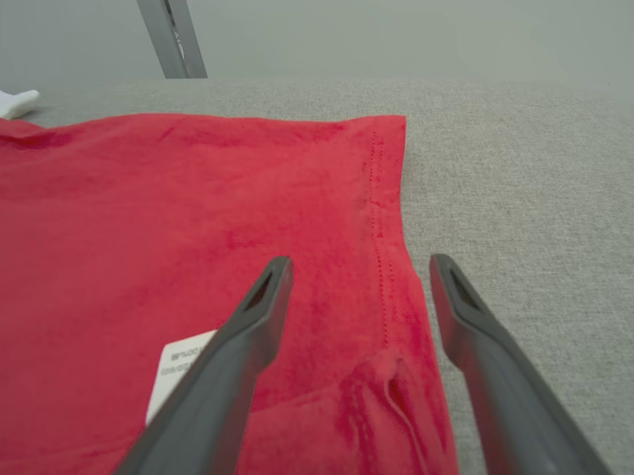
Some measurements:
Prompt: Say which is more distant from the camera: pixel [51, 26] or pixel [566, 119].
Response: Pixel [51, 26]

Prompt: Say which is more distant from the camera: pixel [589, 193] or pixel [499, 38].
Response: Pixel [499, 38]

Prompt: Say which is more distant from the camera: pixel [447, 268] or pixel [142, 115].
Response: Pixel [142, 115]

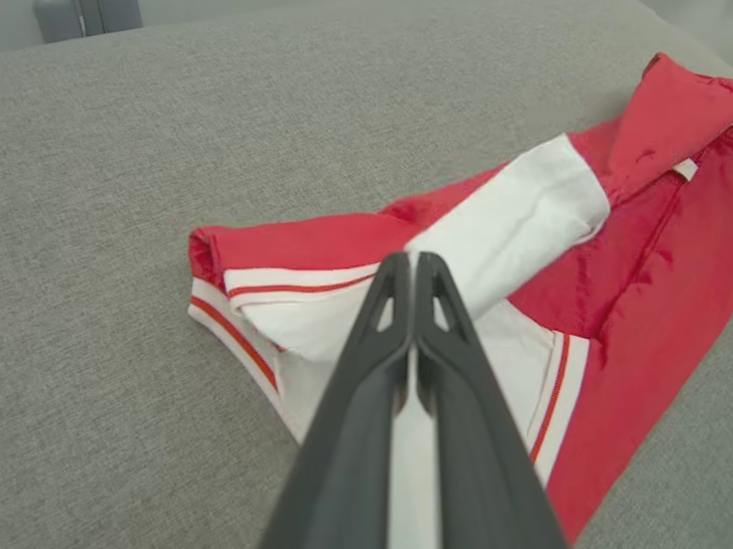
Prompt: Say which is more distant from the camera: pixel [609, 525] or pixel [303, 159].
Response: Pixel [303, 159]

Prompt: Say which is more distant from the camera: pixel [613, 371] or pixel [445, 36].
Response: Pixel [445, 36]

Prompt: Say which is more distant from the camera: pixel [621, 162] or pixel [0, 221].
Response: Pixel [621, 162]

